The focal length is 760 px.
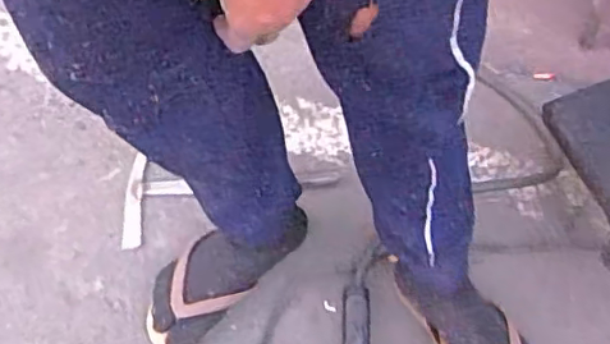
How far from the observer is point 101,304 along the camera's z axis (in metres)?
0.937

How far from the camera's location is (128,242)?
0.982 metres

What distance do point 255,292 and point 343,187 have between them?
194 mm

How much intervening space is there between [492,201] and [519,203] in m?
0.035

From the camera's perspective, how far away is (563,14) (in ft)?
4.051

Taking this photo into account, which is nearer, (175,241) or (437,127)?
(437,127)

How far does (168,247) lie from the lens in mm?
974

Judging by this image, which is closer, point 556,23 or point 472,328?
point 472,328

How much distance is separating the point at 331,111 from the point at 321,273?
0.804ft

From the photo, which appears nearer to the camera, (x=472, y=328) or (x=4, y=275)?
(x=472, y=328)

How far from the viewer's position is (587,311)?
90.9 cm

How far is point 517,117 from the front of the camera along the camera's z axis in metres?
1.067

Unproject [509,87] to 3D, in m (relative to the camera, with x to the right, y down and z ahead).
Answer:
(0.295, -0.121, 1.095)

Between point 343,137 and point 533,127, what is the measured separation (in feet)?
0.860

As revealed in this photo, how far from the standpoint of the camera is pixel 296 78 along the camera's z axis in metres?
1.086

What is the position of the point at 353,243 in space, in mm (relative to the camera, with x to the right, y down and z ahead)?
(62, 93, 969)

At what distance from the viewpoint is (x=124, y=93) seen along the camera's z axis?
0.607 meters

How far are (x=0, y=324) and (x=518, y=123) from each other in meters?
0.734

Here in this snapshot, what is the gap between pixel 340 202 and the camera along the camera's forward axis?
1019mm

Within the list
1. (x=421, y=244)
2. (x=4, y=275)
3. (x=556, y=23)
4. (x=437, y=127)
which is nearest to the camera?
(x=437, y=127)

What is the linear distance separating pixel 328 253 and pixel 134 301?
249 millimetres

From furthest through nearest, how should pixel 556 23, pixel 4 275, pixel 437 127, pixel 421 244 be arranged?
pixel 556 23, pixel 4 275, pixel 421 244, pixel 437 127

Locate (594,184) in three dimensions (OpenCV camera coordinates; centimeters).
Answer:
(30.8, 1.4, 80.4)
